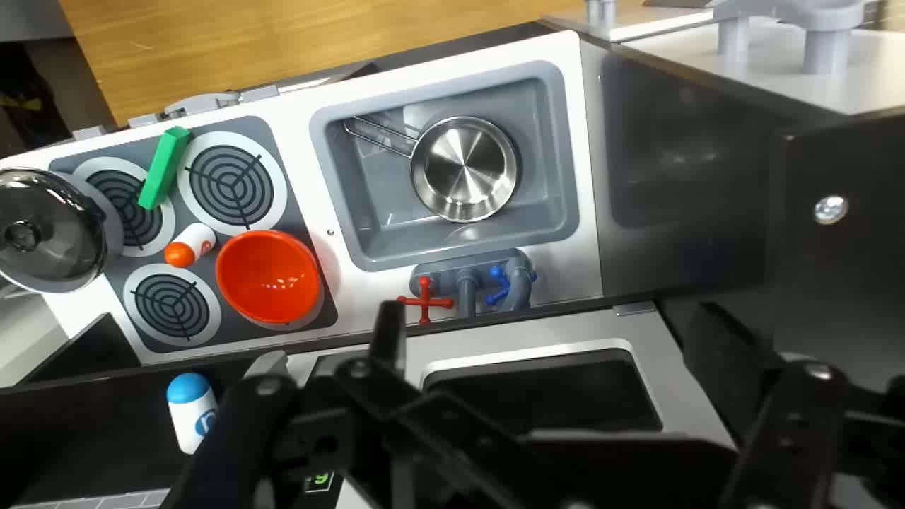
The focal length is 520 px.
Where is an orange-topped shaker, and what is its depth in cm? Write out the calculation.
Position in the image: (190, 244)
Edge pixels: (170, 265), (209, 228)
Span in the image = √((209 - 170)² + (265 - 228)²) = 54 px
Actual span ≈ 5.5 cm
Depth = focal length × actual span / span in the image = 520 × 5.5 / 54 = 53.0 cm
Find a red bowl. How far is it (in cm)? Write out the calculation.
Position in the image: (269, 277)
Edge pixels: (215, 279), (323, 279)
Span in the image = 323 - 215 = 108 px
Actual span ≈ 11.3 cm
Depth = focal length × actual span / span in the image = 520 × 11.3 / 108 = 54.4 cm
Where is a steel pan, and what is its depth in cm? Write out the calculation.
Position in the image: (464, 170)
Edge pixels: (431, 126), (431, 211)
Span in the image = 211 - 126 = 85 px
Actual span ≈ 9.4 cm
Depth = focal length × actual span / span in the image = 520 × 9.4 / 85 = 57.5 cm
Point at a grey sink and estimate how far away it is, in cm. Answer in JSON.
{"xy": [566, 153], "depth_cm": 51.8}
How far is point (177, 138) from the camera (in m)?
0.512
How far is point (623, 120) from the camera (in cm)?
42.3
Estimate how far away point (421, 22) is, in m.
0.939
